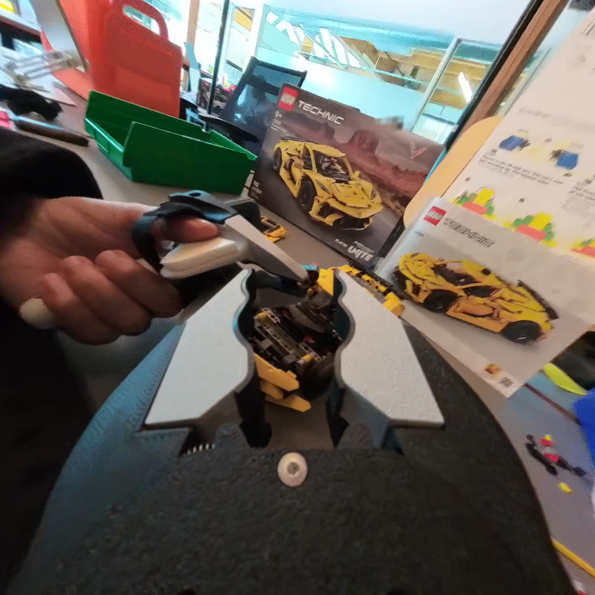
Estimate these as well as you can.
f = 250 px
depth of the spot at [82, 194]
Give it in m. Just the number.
0.211

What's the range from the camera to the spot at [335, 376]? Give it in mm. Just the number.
74

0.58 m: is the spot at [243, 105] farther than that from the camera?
Yes

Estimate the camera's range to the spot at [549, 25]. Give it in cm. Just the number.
174.5

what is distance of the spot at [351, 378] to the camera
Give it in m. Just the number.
0.072

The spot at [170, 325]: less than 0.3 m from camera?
Yes

